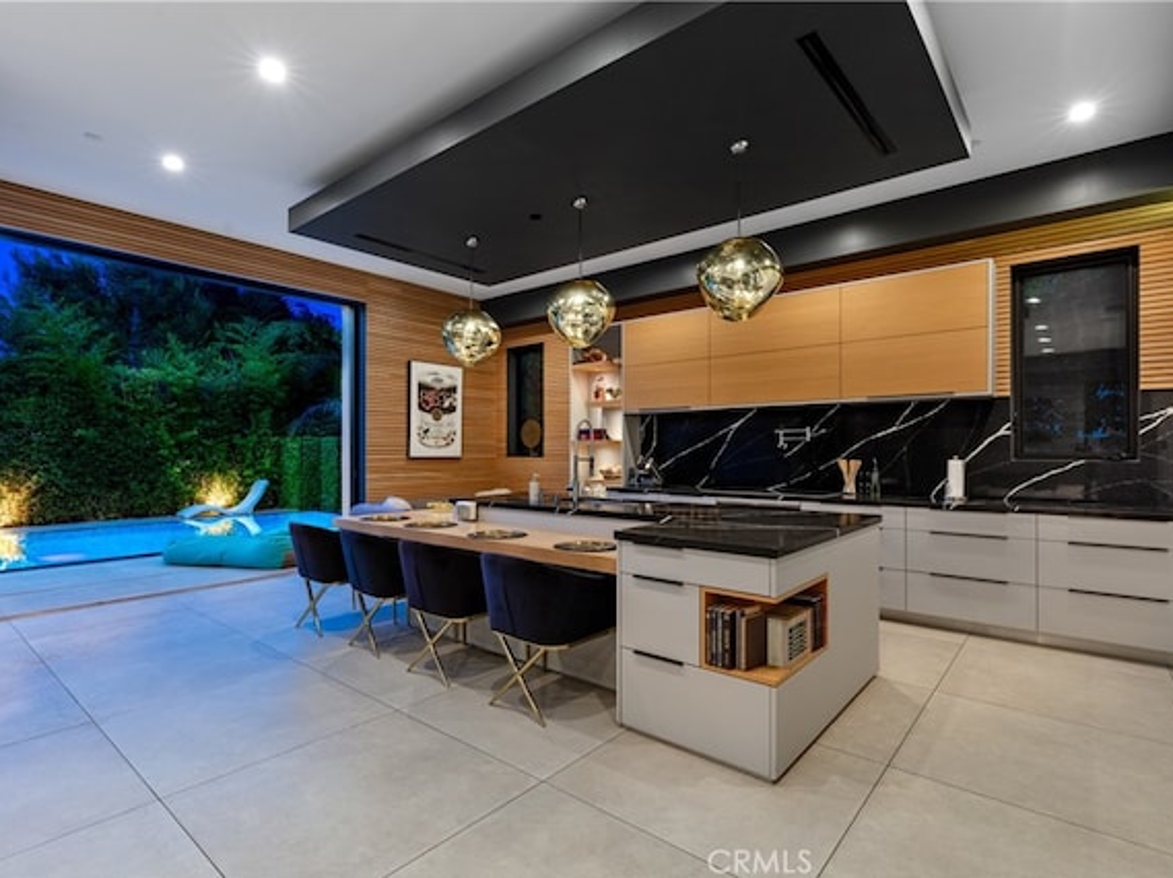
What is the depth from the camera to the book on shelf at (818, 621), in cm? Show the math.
Edges: (796, 592), (824, 646)
Physical span across the view ~ 26.5 cm
Span in pixels = sqrt((824 - 796)**2 + (646 - 592)**2) = 61 px
Focal length ~ 580 px
Distance from the camera = focal length * physical span / span in pixels = 580 * 26.5 / 61 = 252.0 cm
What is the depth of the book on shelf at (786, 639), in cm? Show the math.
Edges: (786, 604), (786, 667)
Physical span across the view ~ 24.8 cm
Span in pixels = 667 - 604 = 63 px
Distance from the camera = focal length * physical span / span in pixels = 580 * 24.8 / 63 = 228.3 cm
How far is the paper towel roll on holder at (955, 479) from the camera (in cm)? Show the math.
Edges: (955, 457), (955, 507)
Physical span across the view ~ 35.9 cm
Span in pixels = 507 - 457 = 50 px
Distance from the camera = focal length * physical span / span in pixels = 580 * 35.9 / 50 = 416.4 cm
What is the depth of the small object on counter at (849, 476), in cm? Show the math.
Edges: (850, 458), (845, 498)
Physical span across the view ~ 32.4 cm
Span in pixels = sqrt((850 - 845)**2 + (498 - 458)**2) = 40 px
Distance from the camera = focal length * physical span / span in pixels = 580 * 32.4 / 40 = 469.8 cm
